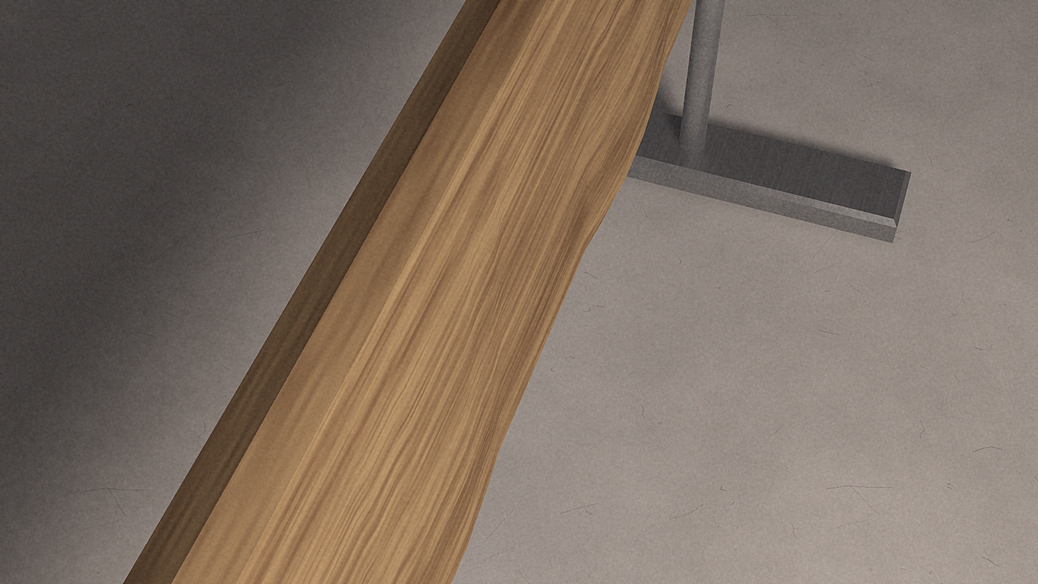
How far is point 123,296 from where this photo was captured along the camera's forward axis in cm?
54.3

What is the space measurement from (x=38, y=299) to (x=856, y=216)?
29.1cm

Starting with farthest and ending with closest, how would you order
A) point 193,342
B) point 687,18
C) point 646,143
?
point 687,18, point 646,143, point 193,342

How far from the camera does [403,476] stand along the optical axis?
0.261 metres

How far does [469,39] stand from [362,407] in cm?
7.2

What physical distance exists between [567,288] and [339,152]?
254 mm

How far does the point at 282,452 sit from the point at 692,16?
467 millimetres

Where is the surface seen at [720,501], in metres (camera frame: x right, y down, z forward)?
(0.063, 0.066, 0.490)

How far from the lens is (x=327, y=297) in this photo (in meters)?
0.229

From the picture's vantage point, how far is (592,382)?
52.1 cm

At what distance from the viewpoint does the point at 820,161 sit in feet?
1.884

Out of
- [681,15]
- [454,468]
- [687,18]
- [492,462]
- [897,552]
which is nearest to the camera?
[454,468]

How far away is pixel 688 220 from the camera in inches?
22.45

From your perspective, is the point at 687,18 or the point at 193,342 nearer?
the point at 193,342

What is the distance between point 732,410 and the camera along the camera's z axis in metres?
0.514

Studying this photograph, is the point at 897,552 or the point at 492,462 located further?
the point at 897,552

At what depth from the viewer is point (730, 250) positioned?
0.561 m

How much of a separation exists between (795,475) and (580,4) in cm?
23.8

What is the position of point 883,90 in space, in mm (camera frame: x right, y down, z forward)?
(145, -80, 618)

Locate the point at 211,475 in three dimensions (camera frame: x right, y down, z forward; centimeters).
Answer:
(-4.1, 2.5, 20.9)

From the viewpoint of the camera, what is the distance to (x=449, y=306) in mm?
263

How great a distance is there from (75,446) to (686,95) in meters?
0.243

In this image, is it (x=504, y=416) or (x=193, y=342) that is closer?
(x=504, y=416)
